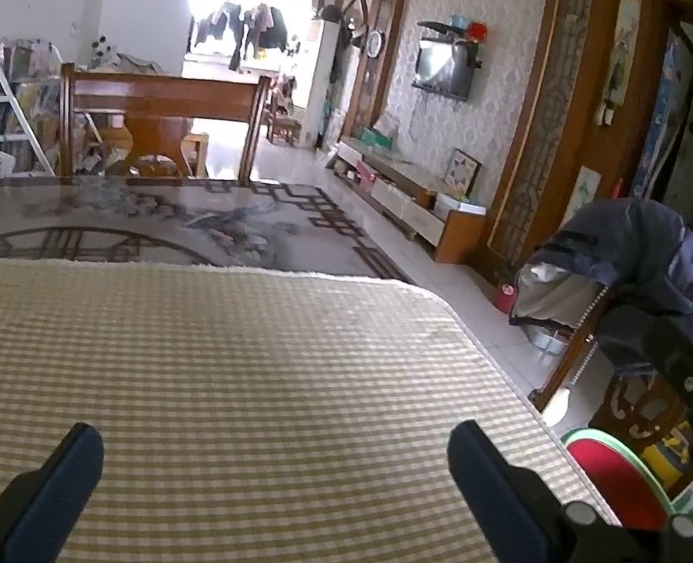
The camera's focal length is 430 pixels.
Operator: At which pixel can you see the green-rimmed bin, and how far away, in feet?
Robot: (619, 481), 1.6 ft
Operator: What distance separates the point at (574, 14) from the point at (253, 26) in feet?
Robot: A string stretched from the point at (574, 14) to the point at (253, 26) would measure 13.0 ft.
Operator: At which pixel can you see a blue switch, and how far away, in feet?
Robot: No blue switch in view, so I can't say.
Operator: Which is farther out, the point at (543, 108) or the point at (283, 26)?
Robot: Of the point at (543, 108) and the point at (283, 26), the camera is farther from the point at (283, 26).
